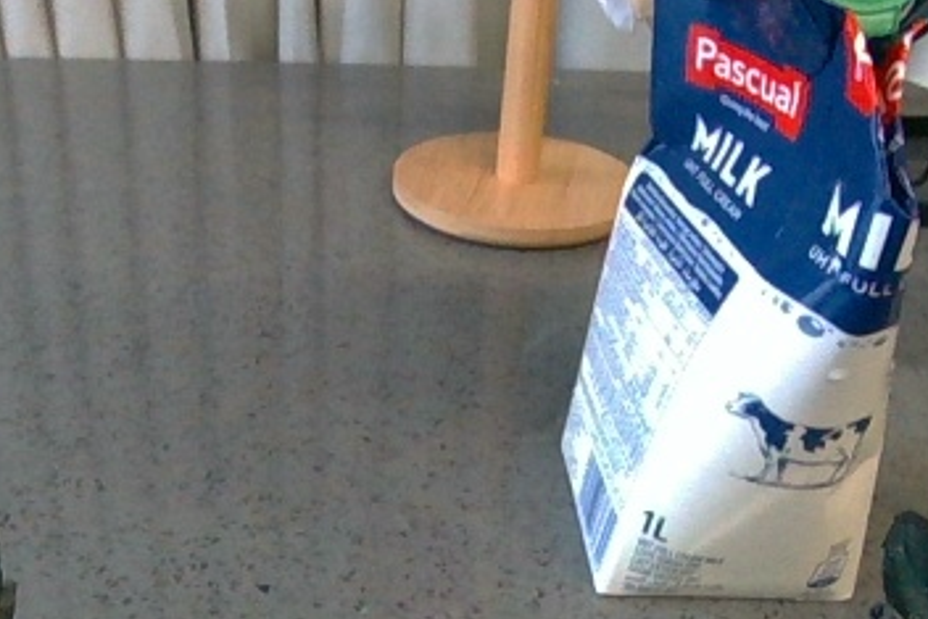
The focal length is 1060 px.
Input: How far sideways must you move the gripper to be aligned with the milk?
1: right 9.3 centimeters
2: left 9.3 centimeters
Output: 1
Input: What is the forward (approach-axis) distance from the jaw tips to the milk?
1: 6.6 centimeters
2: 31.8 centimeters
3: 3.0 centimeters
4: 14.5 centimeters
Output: 4
